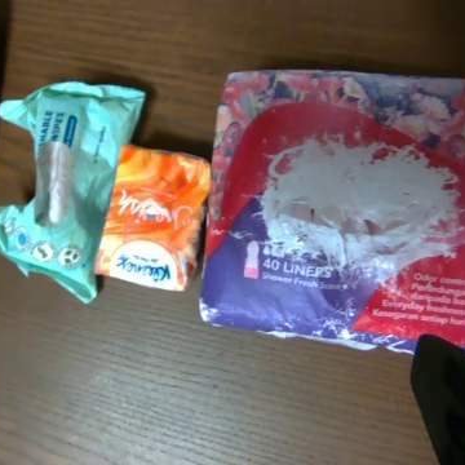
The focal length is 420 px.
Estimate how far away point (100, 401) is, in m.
0.258
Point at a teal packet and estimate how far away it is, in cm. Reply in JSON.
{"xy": [79, 116], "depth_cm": 22.8}
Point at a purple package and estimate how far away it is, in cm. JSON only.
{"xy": [363, 156], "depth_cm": 17.9}
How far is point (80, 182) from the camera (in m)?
0.229
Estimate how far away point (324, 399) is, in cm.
23.5
